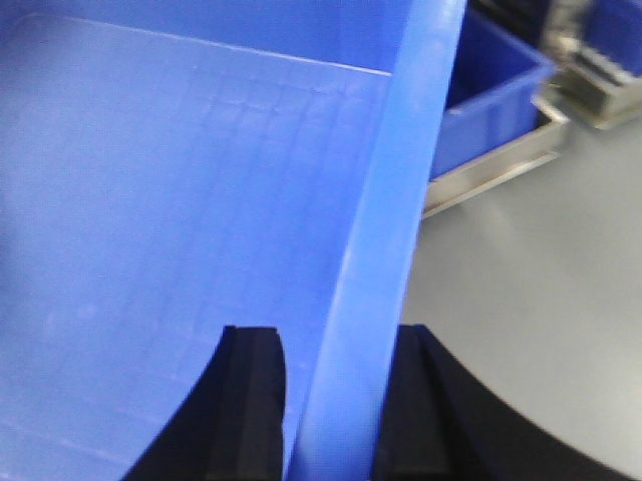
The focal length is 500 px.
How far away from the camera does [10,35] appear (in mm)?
354

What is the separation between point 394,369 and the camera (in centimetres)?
9.9

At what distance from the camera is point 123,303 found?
0.256 metres

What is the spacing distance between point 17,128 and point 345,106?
0.210 m

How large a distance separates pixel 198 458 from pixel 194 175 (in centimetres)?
23.9

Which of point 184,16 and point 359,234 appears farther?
point 184,16

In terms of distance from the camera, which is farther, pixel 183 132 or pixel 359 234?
pixel 183 132

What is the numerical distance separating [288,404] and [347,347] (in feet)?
0.585

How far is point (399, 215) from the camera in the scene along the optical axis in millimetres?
138

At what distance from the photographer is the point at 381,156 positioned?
6.33 inches

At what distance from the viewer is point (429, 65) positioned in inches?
7.42

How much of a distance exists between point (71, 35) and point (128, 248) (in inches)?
7.40

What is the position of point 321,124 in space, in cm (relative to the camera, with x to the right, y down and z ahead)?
(-0.1, -6.1, 30.5)

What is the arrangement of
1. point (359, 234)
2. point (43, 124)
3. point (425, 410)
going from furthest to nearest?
point (43, 124) → point (359, 234) → point (425, 410)

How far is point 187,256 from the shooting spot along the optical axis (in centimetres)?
27.6

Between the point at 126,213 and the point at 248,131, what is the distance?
0.086 meters

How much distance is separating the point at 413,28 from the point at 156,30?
8.84 inches

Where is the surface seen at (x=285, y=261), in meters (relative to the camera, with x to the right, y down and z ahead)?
(-0.020, 0.020, 0.265)

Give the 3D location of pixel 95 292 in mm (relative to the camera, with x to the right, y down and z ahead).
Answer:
(-123, 37, 269)

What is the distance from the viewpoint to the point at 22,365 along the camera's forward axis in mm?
261

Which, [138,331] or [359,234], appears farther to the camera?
[138,331]

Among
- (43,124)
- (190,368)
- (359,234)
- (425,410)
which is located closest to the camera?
(425,410)

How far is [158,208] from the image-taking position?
0.286m
